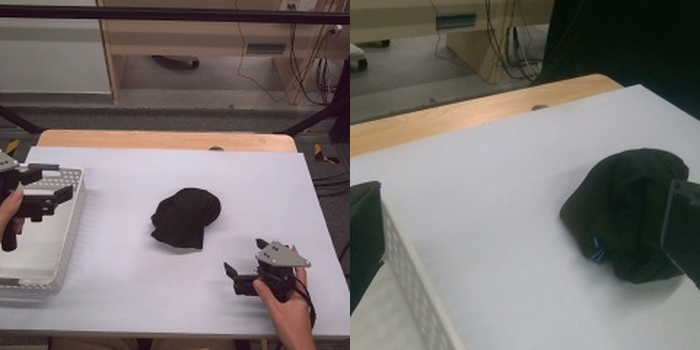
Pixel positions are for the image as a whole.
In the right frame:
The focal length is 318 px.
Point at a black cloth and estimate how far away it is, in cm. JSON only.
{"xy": [624, 209], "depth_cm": 30.9}
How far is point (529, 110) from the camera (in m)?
0.581
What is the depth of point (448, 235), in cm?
34.1
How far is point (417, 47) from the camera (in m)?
2.071
